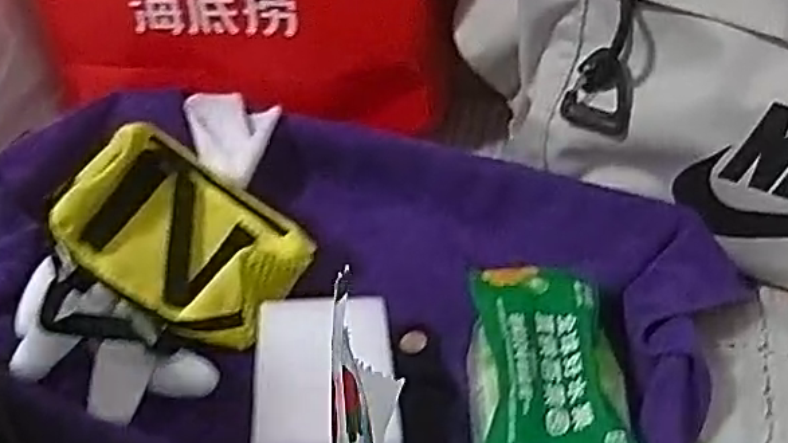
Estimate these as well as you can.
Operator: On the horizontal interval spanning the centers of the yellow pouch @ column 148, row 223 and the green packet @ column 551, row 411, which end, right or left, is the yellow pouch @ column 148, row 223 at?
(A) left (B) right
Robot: A
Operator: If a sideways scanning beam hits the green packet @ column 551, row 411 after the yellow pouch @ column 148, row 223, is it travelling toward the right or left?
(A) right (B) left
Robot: A
